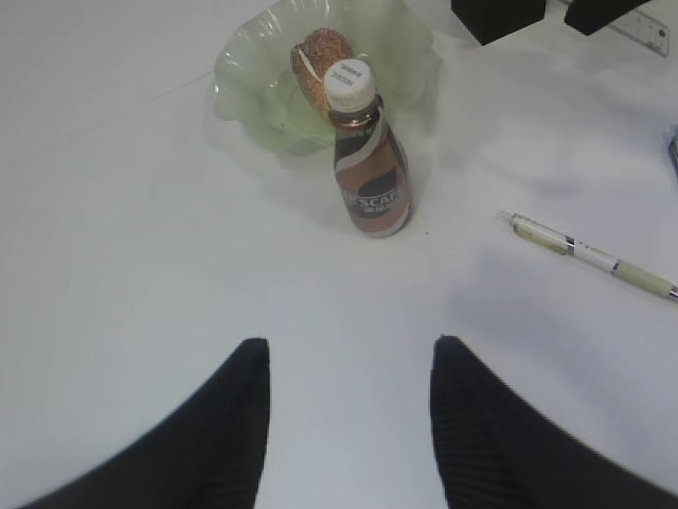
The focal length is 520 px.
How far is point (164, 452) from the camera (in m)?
0.074
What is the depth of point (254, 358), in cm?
10.4
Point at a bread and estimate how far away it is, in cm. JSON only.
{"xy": [325, 47], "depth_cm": 49.3}
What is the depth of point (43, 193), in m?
0.571
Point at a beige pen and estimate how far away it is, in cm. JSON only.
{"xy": [525, 228], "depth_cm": 42.3}
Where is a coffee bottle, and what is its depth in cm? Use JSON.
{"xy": [371, 159], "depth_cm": 36.9}
